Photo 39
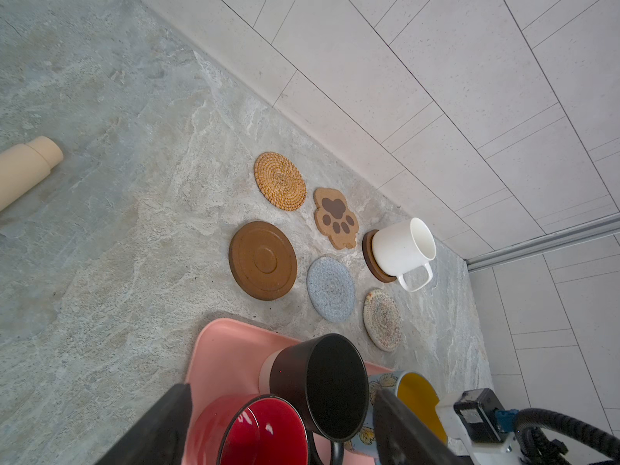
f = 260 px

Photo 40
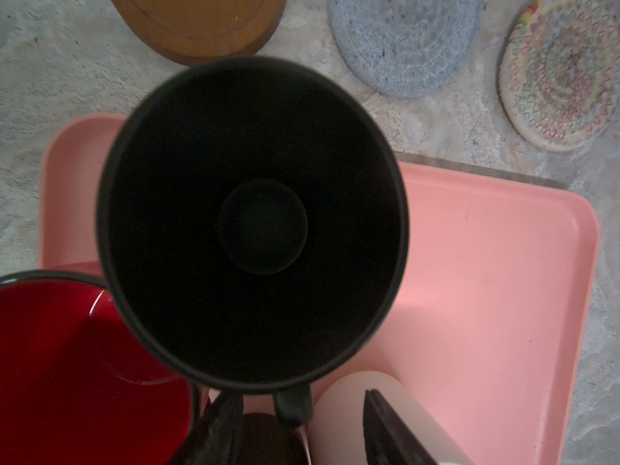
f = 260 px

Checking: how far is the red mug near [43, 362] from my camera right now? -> Approximately 0.117 m.
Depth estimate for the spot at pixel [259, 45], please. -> That's 0.170 m.
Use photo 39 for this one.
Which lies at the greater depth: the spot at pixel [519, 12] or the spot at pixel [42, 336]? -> The spot at pixel [519, 12].
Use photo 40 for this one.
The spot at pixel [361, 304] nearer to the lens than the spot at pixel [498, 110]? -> Yes
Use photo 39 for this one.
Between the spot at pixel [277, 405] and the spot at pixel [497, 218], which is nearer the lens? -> The spot at pixel [277, 405] is nearer.
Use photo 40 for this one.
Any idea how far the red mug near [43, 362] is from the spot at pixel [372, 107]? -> They're about 0.231 m apart.
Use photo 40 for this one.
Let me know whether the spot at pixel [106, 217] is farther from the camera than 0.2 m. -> No
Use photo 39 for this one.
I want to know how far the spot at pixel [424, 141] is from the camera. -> Somewhere near 0.608 m.
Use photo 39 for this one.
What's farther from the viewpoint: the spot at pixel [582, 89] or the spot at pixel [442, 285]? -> the spot at pixel [442, 285]
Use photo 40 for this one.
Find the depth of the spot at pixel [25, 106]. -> Its depth is about 0.151 m.
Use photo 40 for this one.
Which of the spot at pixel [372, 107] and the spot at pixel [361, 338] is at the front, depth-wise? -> That would be the spot at pixel [361, 338].
